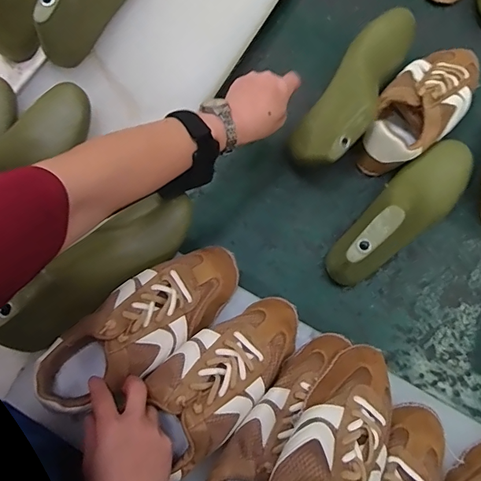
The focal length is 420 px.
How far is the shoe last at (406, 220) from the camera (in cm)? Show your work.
Edge pixels: (333, 281), (468, 147)
Physical span parallel to the image plane ≈ 24.0 cm
Span in pixels = √((468 − 333)² + (281 − 147)²) = 190 px
Depth = focal length × physical span ÷ span in pixels = 420 × 24.0 ÷ 190 = 53.1 cm
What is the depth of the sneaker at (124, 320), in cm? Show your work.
Edge pixels: (42, 403), (231, 253)
Physical span parallel to the image plane ≈ 26.3 cm
Span in pixels = √((231 − 42)² + (403 − 253)²) = 241 px
Depth = focal length × physical span ÷ span in pixels = 420 × 26.3 ÷ 241 = 45.8 cm
